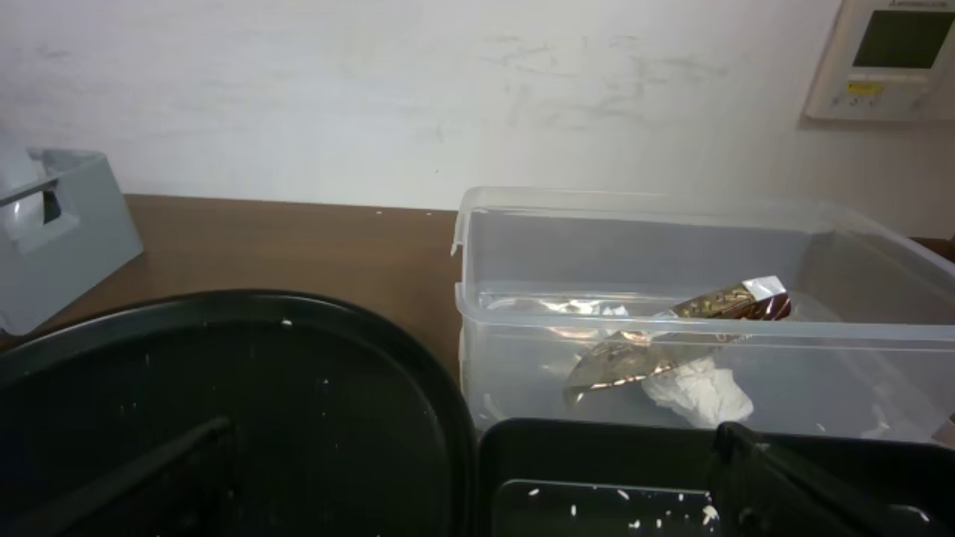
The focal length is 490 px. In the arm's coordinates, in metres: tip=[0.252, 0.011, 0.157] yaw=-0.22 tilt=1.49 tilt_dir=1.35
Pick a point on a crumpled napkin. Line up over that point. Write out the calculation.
Crumpled napkin: at (700, 394)
Where the gripper would land: below the image
Error right in the image ≈ 0.142 m
Error up in the image ≈ 0.155 m
Image right, in the arm's axes = (cos(yaw), sin(yaw)) = (cos(-0.22), sin(-0.22)) = (0.976, -0.218)
Image up, in the arm's axes = (-sin(yaw), cos(yaw)) = (0.218, 0.976)
Move = error right * image right + error up * image up = 0.142 * (0.976, -0.218) + 0.155 * (0.218, 0.976) = (0.172, 0.120) m
Target = tip + move = (0.252, 0.011) + (0.172, 0.120) = (0.424, 0.131) m
Length of the move = sqrt(0.172^2 + 0.120^2) = 0.210 m
Lined up already (within 0.02 m)? 0.210 >= 0.02, so no
